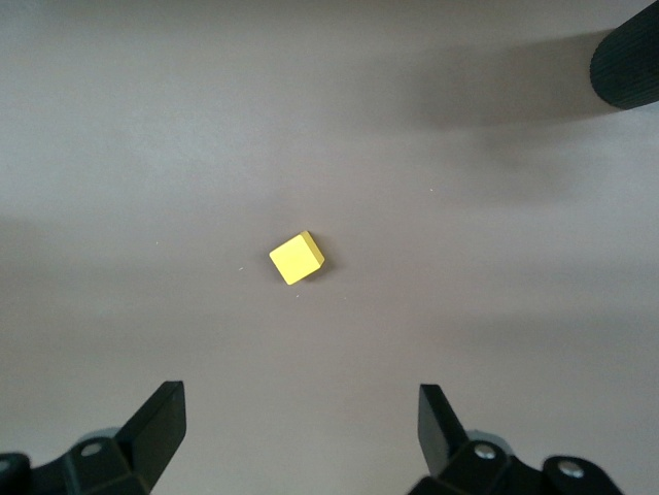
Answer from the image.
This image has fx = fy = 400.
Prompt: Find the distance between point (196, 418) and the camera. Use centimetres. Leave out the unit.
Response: 61.3

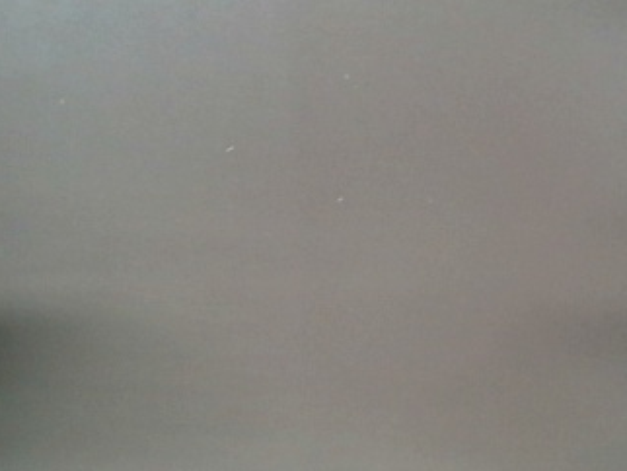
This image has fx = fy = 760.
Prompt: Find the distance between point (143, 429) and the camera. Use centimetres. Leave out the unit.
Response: 64.2

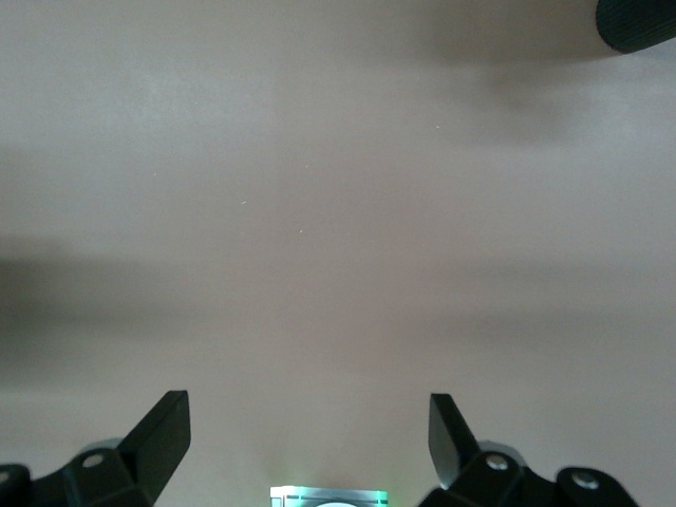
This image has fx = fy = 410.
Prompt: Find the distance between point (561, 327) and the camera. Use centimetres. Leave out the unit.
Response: 58.7

